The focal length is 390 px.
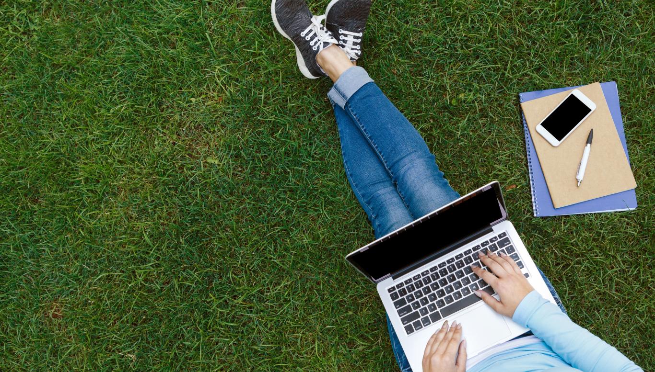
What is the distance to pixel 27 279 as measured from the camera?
2510mm

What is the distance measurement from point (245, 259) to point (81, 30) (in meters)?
1.84

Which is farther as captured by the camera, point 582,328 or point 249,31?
point 249,31

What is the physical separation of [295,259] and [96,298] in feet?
4.25

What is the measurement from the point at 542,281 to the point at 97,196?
8.71 feet

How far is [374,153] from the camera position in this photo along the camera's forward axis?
2311 mm

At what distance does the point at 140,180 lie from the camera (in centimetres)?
252

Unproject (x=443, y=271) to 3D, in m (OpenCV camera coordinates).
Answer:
(0.60, 0.44, 1.99)

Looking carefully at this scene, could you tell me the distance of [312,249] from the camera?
2.45 m

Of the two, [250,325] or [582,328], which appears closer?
[582,328]

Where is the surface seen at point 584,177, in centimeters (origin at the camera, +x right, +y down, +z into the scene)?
(154, -5, 234)

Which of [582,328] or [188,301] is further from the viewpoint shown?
[188,301]

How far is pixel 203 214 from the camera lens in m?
2.49

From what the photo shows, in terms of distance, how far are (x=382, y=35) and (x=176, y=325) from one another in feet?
7.45

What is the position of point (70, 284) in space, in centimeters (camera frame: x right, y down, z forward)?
(-164, 63, 249)

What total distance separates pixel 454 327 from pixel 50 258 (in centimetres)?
249

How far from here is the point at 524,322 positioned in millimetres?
1779

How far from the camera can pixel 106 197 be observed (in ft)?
8.27

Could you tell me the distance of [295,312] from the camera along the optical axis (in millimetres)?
2430

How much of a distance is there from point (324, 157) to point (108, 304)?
1664mm

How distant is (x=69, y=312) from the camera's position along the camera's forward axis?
8.13 feet
